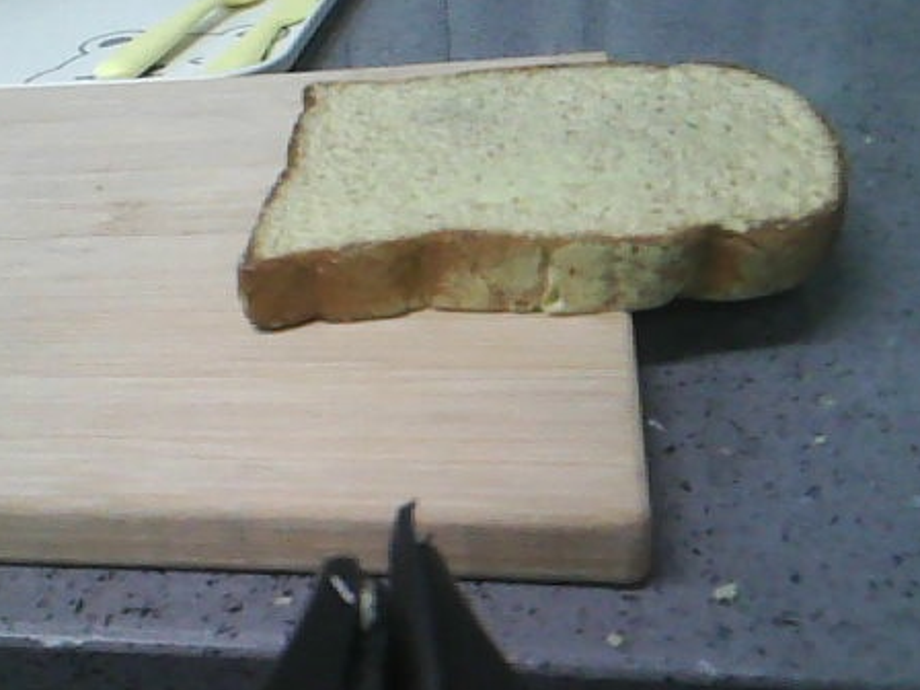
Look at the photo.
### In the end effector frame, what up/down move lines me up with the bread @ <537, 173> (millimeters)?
up 25

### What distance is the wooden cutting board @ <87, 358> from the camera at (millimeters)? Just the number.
237

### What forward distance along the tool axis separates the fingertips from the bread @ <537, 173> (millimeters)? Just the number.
154

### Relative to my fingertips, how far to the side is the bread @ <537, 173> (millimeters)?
right 39

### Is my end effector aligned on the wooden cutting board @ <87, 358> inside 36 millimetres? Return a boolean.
False

